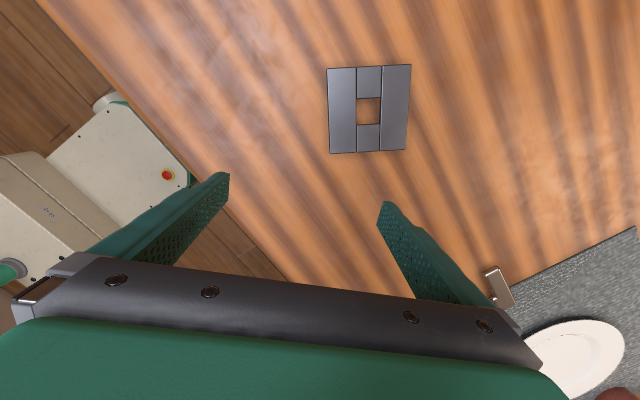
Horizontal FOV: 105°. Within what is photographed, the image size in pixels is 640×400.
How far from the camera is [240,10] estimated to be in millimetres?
304

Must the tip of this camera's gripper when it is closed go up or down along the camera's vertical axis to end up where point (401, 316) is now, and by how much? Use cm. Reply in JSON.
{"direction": "down", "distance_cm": 3.4}

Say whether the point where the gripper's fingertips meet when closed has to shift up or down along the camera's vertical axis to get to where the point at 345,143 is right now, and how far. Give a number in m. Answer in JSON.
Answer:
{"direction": "up", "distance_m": 0.084}

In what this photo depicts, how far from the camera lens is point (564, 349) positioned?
21.62 inches

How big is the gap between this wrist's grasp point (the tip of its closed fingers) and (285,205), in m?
0.199

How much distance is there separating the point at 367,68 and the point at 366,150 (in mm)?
109

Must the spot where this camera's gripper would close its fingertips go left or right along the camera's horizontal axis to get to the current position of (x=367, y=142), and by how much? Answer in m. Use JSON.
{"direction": "right", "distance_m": 0.081}

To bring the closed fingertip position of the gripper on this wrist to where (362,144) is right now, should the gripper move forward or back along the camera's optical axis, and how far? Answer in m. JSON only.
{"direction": "forward", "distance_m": 0.154}

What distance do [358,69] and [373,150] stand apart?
4.39 inches

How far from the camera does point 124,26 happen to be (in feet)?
1.001

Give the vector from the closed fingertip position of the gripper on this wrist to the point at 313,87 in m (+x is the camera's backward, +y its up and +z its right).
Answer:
(-0.131, 0.156, 0.002)

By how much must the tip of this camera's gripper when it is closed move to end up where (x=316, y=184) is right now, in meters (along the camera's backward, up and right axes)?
(-0.182, 0.025, 0.006)

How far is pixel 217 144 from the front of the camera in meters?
0.362

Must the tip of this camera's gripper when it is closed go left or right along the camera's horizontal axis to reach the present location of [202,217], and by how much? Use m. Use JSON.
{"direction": "left", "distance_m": 0.061}

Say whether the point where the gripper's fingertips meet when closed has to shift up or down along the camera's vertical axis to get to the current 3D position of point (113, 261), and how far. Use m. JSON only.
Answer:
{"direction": "down", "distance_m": 0.017}

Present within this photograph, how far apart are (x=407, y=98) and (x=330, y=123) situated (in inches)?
4.42

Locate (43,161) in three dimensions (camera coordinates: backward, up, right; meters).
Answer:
(-0.846, 0.133, -0.956)

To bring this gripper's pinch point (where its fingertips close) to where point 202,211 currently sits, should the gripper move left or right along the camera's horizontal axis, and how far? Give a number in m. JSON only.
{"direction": "left", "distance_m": 0.060}

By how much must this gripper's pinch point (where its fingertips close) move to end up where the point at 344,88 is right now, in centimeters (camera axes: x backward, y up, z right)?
(-12.6, 15.2, 4.5)

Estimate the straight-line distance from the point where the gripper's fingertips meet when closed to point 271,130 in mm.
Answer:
190
